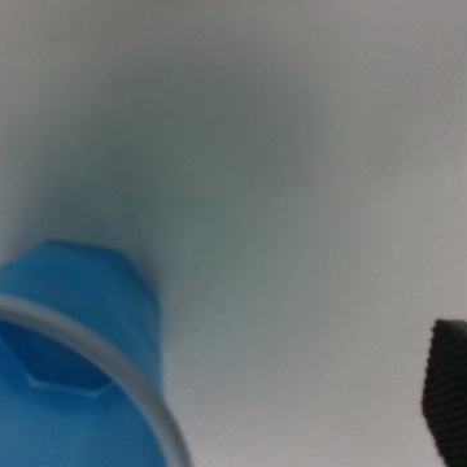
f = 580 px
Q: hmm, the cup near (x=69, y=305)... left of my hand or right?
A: left
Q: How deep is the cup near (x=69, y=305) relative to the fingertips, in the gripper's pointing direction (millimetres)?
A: 31
